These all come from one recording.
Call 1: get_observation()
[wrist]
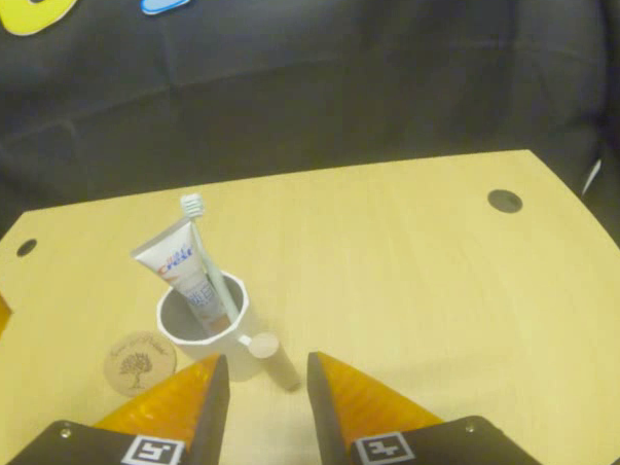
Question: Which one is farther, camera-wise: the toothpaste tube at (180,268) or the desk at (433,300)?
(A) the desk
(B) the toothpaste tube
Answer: (A) the desk

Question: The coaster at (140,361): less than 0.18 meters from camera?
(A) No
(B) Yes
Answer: (A) No

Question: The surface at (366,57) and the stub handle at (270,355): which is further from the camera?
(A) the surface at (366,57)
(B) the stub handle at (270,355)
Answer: (A) the surface at (366,57)

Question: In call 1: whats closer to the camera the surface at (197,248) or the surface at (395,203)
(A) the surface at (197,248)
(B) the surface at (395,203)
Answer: (A) the surface at (197,248)

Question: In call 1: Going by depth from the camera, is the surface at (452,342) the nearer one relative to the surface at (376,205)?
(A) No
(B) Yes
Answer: (B) Yes

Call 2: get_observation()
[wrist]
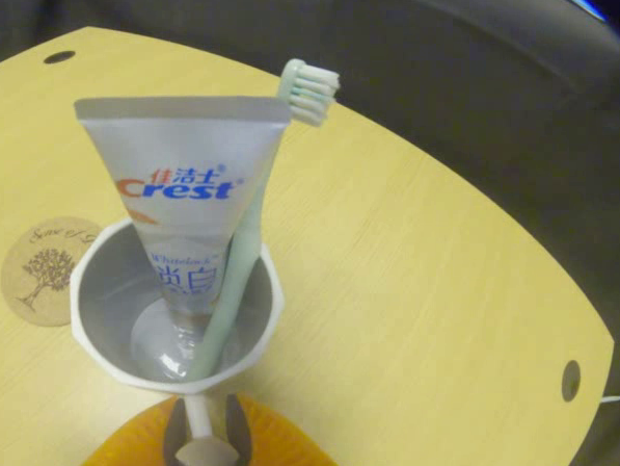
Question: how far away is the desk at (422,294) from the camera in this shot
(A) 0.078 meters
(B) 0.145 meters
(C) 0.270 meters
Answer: (C) 0.270 meters

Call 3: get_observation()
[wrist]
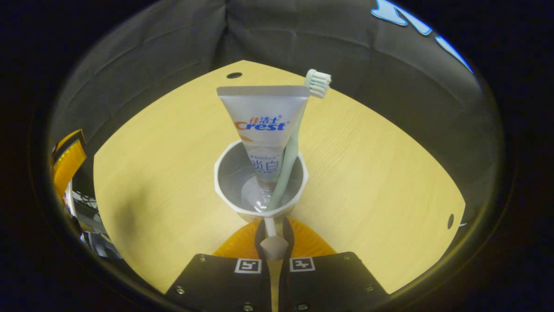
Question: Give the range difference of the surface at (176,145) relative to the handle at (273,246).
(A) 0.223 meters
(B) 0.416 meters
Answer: (A) 0.223 meters

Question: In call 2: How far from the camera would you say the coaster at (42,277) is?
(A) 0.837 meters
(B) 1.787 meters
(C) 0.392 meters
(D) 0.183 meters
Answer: (D) 0.183 meters

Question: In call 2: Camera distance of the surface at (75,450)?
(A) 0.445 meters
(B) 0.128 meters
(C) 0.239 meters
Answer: (B) 0.128 meters

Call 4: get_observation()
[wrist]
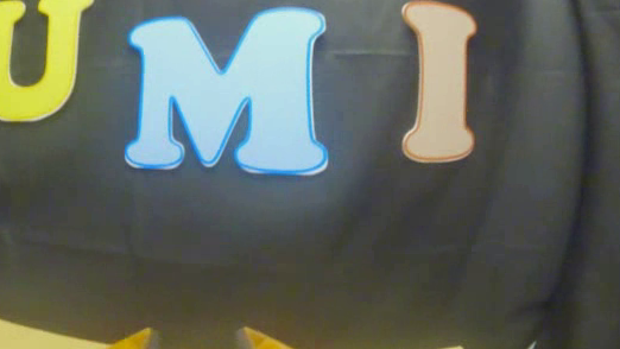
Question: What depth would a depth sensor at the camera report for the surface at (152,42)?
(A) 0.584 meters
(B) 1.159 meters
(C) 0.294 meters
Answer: (A) 0.584 meters

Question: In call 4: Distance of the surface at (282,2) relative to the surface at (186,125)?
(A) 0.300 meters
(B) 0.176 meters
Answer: (A) 0.300 meters

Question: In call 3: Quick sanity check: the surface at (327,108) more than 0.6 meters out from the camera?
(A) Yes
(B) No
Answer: (B) No

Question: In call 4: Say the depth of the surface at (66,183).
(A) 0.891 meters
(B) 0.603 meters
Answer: (B) 0.603 meters

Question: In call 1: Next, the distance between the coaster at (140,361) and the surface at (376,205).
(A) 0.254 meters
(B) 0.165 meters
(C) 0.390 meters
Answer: (C) 0.390 meters

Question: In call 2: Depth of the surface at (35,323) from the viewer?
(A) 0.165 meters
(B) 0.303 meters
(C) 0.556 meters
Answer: (A) 0.165 meters

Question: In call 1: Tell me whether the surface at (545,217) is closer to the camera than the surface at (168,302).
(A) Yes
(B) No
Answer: (B) No

